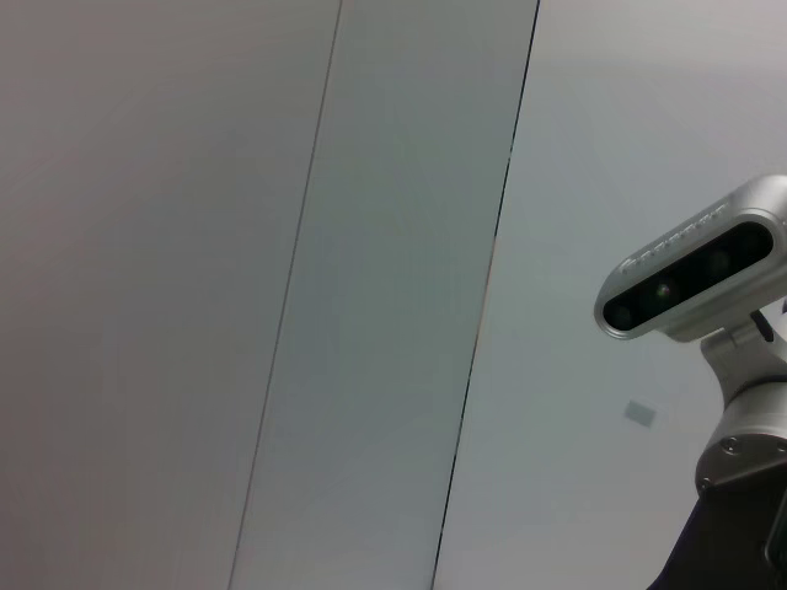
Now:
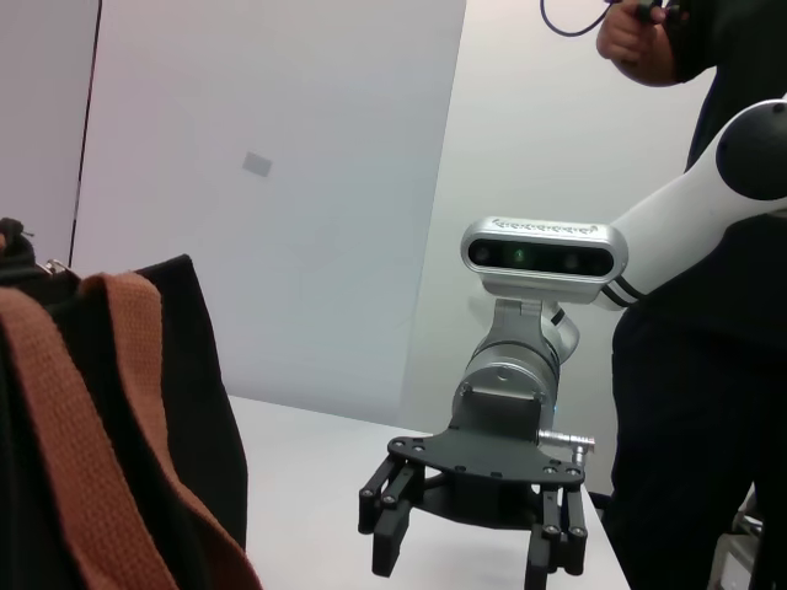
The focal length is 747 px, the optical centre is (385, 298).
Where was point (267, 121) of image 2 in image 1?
[652, 370]
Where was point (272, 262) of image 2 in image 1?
[654, 516]
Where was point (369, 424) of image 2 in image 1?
out of view
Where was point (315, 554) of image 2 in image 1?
out of view
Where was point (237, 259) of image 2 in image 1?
[616, 510]
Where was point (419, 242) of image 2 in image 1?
out of view
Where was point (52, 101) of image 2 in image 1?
[452, 352]
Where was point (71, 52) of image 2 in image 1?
[469, 307]
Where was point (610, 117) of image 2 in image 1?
out of view
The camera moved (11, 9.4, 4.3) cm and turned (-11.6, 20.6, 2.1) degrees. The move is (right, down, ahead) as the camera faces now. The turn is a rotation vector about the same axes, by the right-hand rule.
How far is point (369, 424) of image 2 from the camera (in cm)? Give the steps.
Same point in image 1: out of view, so can't triangulate
Depth by eye ≈ 82.7 cm
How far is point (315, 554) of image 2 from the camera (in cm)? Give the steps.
Same point in image 1: out of view, so can't triangulate
Depth by eye ≈ 52.3 cm
